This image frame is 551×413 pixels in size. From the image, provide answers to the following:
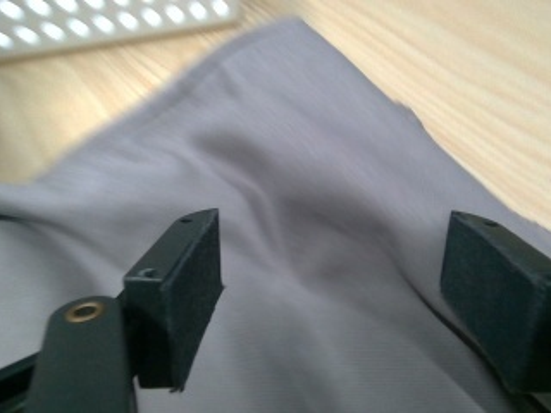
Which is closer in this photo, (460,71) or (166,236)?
(166,236)

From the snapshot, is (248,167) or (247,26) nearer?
(248,167)

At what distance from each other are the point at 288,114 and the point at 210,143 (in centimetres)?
4.1

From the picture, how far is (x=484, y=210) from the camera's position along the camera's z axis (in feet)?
0.519

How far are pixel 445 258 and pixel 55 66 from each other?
244 mm

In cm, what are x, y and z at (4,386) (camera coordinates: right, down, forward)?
(-4.2, 2.8, 6.0)

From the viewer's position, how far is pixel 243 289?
0.459ft

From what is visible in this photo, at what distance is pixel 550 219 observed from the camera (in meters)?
0.161

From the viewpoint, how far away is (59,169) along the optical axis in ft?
0.601

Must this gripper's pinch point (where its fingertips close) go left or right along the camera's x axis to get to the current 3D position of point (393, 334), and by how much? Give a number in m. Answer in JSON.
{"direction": "right", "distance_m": 0.024}

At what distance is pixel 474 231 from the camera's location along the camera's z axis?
0.084 m

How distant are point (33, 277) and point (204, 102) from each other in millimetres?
114

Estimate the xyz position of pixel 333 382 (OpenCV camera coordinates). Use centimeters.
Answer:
(1.7, 5.2, 10.9)

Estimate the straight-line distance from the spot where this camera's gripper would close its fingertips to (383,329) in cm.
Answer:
4.3

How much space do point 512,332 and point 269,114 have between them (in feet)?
0.482

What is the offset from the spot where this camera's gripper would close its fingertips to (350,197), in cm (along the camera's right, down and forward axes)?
(1.8, -1.1, 4.9)

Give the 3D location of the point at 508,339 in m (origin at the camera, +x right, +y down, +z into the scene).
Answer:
(0.046, 0.026, 0.071)

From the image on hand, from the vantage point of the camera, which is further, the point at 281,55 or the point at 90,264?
the point at 281,55

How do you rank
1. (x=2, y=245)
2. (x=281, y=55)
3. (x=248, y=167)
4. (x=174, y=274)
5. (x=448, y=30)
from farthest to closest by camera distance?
(x=448, y=30)
(x=281, y=55)
(x=248, y=167)
(x=2, y=245)
(x=174, y=274)

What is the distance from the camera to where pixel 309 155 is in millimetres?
172

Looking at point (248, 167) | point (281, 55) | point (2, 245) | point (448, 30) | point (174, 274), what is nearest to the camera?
point (174, 274)

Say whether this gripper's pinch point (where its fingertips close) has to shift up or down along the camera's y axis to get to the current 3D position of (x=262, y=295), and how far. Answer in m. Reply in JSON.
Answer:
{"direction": "down", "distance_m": 0.026}

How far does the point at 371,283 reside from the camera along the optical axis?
5.54 inches

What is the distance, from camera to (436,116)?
0.199 meters

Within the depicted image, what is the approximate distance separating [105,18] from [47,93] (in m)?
0.058

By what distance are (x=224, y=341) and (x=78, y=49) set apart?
0.215 meters

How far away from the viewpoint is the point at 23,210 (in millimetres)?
165
